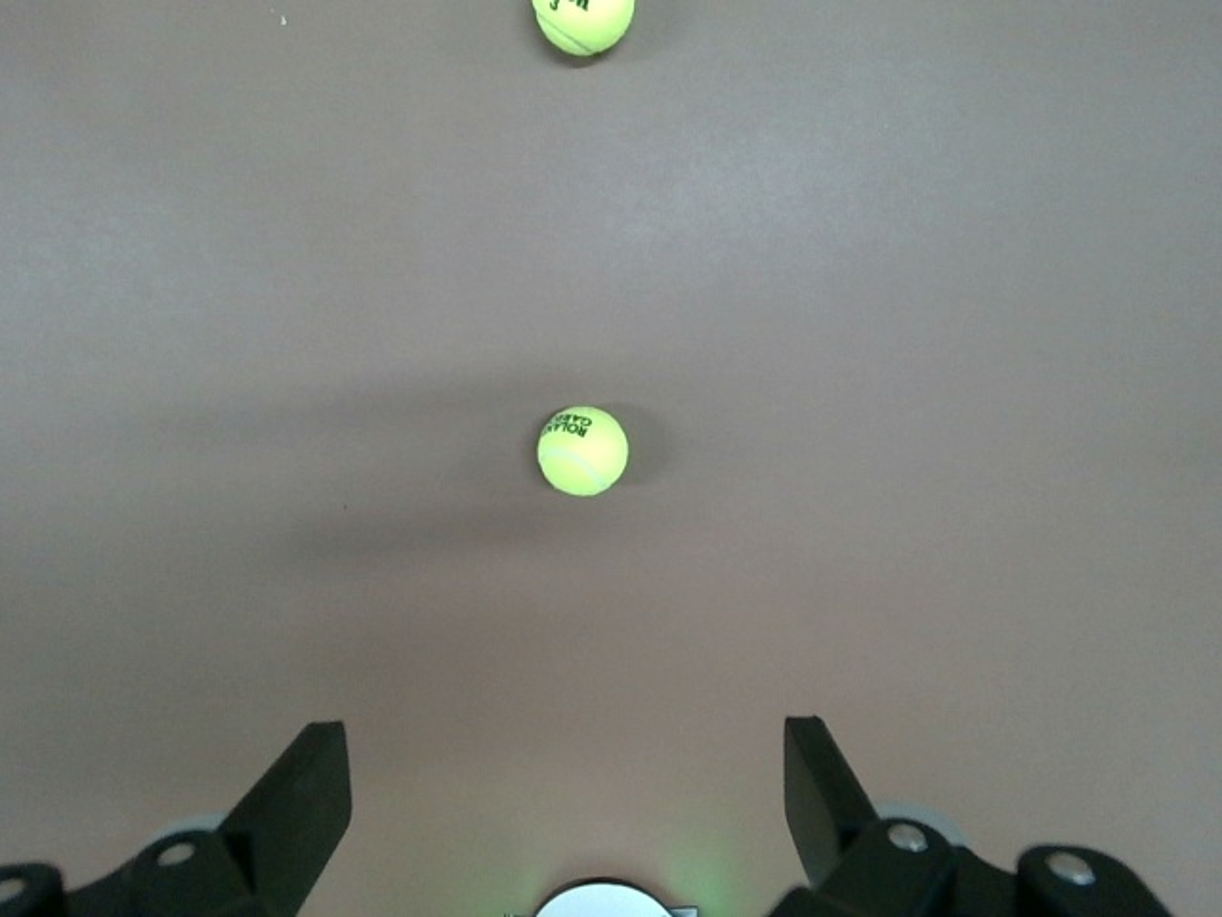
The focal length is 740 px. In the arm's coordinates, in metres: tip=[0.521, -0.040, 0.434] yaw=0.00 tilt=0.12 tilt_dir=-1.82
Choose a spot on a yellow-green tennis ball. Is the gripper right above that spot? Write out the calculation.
Yellow-green tennis ball: pixel (583, 444)
Going straight down, the gripper lands at: (612, 407)
Gap right in the picture ~ -0.020 m
Gap up in the picture ~ -0.017 m
Picture right, in the arm's axes = (cos(yaw), sin(yaw)) = (cos(0.00), sin(0.00)) = (1.000, 0.000)
Picture up, in the arm's axes = (-sin(yaw), cos(yaw)) = (0.000, 1.000)
Move = gap right * picture right + gap up * picture up = -0.020 * (1.000, 0.000) + (-0.017) * (0.000, 1.000) = (-0.020, -0.017) m
Target = tip + move = (0.521, -0.040) + (-0.020, -0.017) = (0.501, -0.057) m
Length of the move = sqrt((-0.020)**2 + (-0.017)**2) = 0.026 m
Lined up (within 0.02 m)? 0.026 >= 0.02, so no
